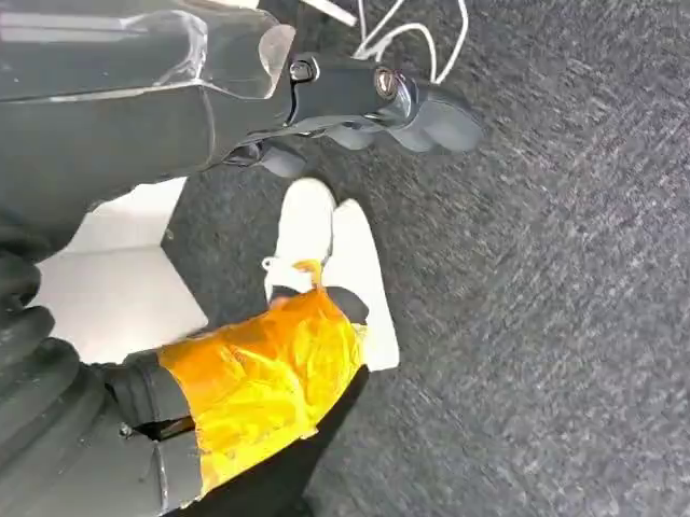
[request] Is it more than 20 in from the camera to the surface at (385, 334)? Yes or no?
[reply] yes
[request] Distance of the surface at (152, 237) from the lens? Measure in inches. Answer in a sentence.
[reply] Measured from the camera, the surface at (152, 237) is 44.5 in away.
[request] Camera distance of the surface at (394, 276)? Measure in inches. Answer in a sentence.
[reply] The surface at (394, 276) sits 29.4 in from the camera.
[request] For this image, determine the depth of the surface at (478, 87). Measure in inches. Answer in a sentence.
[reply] Seen from the camera, the surface at (478, 87) lies at a depth of 25.7 in.
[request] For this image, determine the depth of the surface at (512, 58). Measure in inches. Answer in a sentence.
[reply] Along the camera's viewing axis, the surface at (512, 58) is 24.5 in out.
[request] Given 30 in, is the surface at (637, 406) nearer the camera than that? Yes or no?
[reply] yes
